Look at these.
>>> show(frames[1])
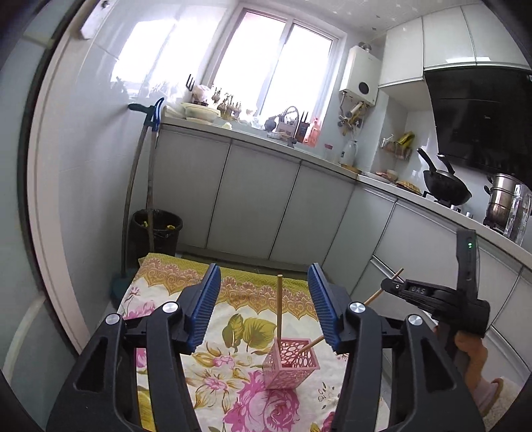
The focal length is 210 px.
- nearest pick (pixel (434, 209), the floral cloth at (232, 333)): the floral cloth at (232, 333)
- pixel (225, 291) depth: 0.551 m
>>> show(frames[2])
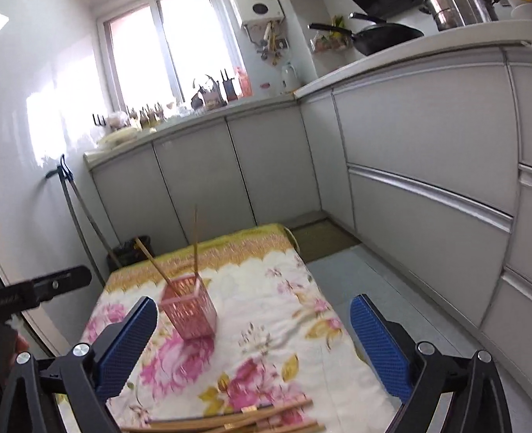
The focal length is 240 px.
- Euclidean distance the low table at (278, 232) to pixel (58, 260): 0.831 m
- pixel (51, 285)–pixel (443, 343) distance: 0.847 m
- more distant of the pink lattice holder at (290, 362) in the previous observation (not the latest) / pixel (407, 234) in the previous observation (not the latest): pixel (407, 234) in the previous observation (not the latest)
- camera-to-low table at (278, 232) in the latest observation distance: 0.731 m
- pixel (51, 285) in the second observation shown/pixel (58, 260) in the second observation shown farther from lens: pixel (58, 260) in the second observation shown
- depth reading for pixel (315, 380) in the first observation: 0.340 m
